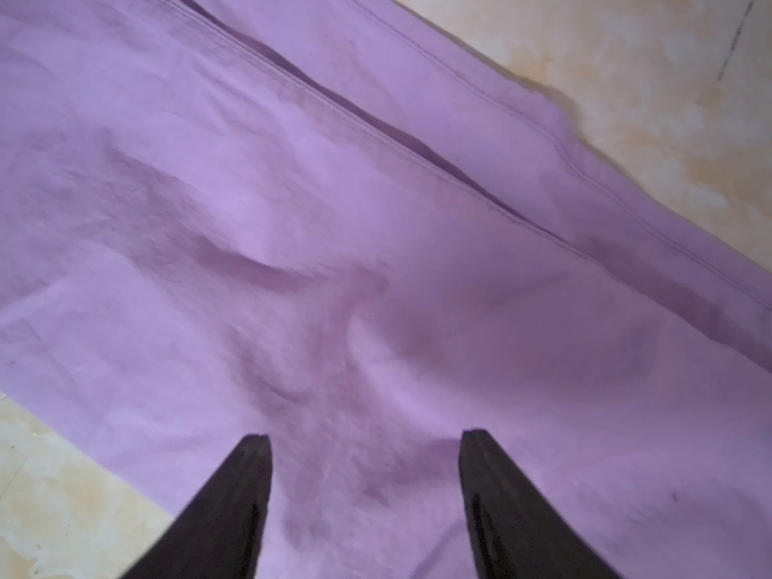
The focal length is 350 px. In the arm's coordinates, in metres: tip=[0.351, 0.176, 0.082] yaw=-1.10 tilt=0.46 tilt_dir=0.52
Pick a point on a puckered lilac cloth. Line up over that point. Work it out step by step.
Puckered lilac cloth: at (217, 210)
Spot straight below the gripper: (363, 380)
Offset right in the image ≈ -0.067 m
Offset up in the image ≈ 0.072 m
Image right, in the arm's axes = (cos(yaw), sin(yaw)) = (cos(-1.10), sin(-1.10)) = (0.454, -0.891)
Image up, in the arm's axes = (-sin(yaw), cos(yaw)) = (0.891, 0.454)
Move = offset right × image right + offset up × image up = -0.067 × (0.454, -0.891) + 0.072 × (0.891, 0.454) = (0.034, 0.092) m
New position = tip + move = (0.351, 0.176) + (0.034, 0.092) = (0.385, 0.268) m
Length of the move = √(0.034² + 0.092²) = 0.098 m
Lined up already (within 0.02 m)? 0.098 ≥ 0.02, so no
